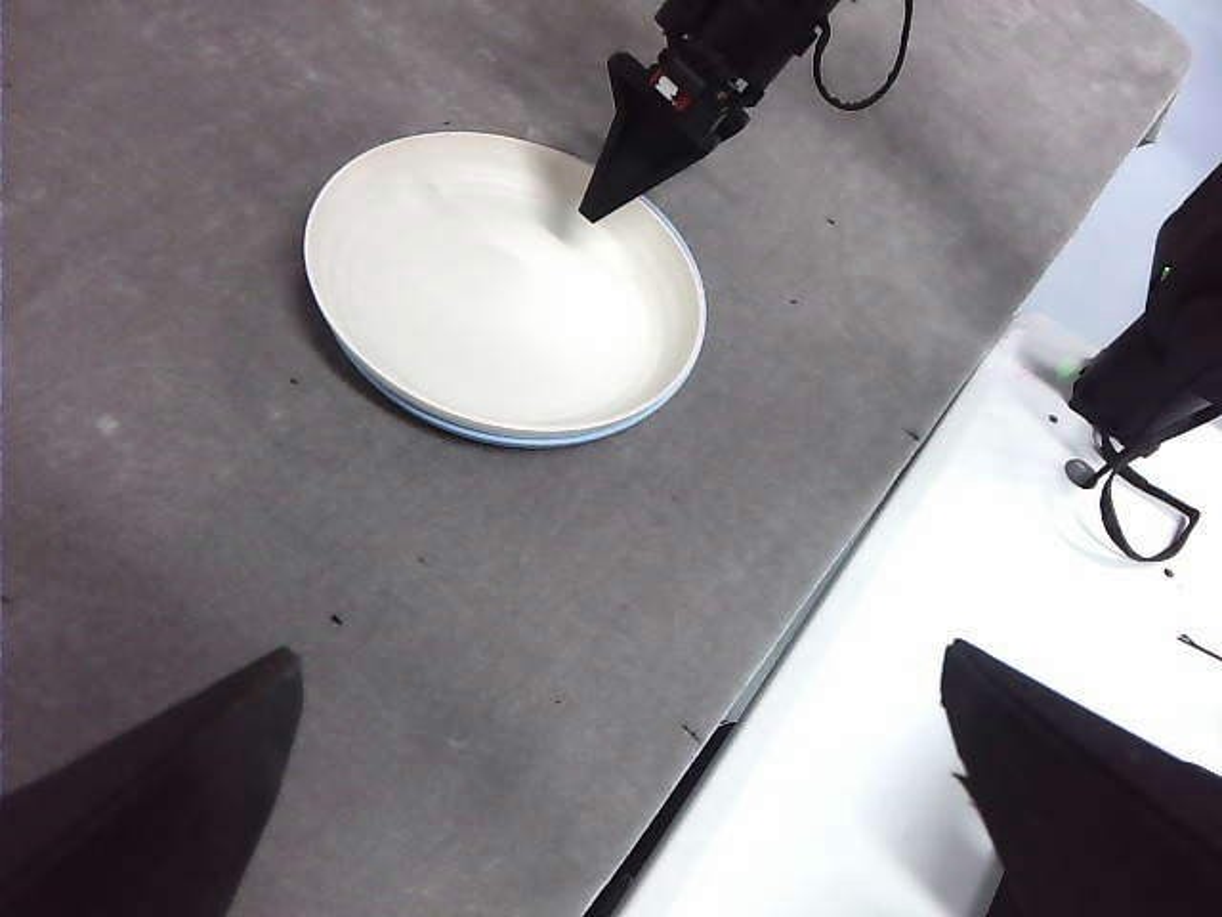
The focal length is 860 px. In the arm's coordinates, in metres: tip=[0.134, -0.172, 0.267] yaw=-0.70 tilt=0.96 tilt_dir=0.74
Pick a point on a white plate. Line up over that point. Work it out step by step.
White plate: pixel (501, 283)
Going straight down, the gripper lands at: (508, 902)
Error right in the picture ≈ -0.027 m
Error up in the picture ≈ 0.295 m
Picture right, in the arm's axes = (cos(yaw), sin(yaw)) = (cos(-0.70), sin(-0.70)) = (0.765, -0.644)
Picture up, in the arm's axes = (-sin(yaw), cos(yaw)) = (0.644, 0.765)
Move = error right × picture right + error up × picture up = -0.027 × (0.765, -0.644) + 0.295 × (0.644, 0.765) = (0.169, 0.243) m
New position = tip + move = (0.134, -0.172) + (0.169, 0.243) = (0.303, 0.071) m
Length of the move = √(0.169² + 0.243²) = 0.296 m
Already lined up (within 0.02 m)? 0.296 ≥ 0.02, so no
